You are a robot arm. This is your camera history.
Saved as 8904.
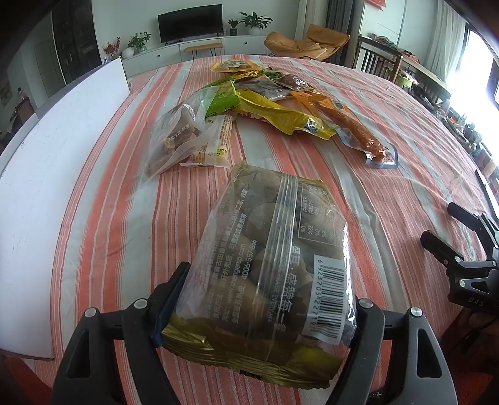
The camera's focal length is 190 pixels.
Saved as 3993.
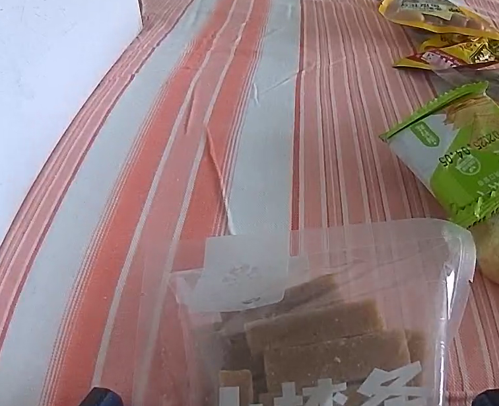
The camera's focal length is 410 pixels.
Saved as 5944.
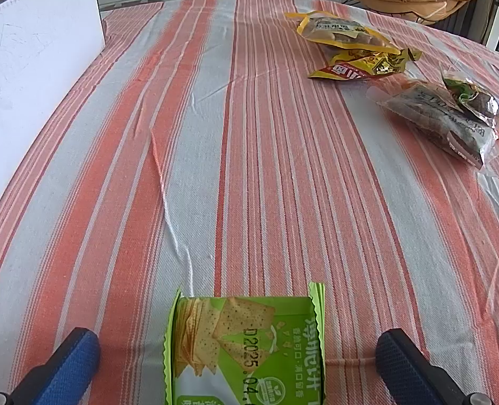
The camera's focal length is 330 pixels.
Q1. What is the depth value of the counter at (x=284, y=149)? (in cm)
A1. 18 centimetres

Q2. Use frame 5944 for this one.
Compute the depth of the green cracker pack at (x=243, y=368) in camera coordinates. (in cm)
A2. 9 centimetres

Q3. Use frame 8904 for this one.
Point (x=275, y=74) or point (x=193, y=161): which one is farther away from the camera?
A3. point (x=275, y=74)

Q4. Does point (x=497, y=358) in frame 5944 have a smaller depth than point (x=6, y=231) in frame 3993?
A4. yes

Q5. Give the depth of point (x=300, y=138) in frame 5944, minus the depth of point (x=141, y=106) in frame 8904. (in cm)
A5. -7 centimetres

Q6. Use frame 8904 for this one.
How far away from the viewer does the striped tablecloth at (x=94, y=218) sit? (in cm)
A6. 14 centimetres

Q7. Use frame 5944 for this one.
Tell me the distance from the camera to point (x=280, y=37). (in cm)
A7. 31 centimetres

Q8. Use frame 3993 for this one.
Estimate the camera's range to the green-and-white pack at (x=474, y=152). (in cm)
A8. 13 centimetres

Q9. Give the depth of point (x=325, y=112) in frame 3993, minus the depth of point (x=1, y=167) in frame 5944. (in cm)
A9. 6 centimetres

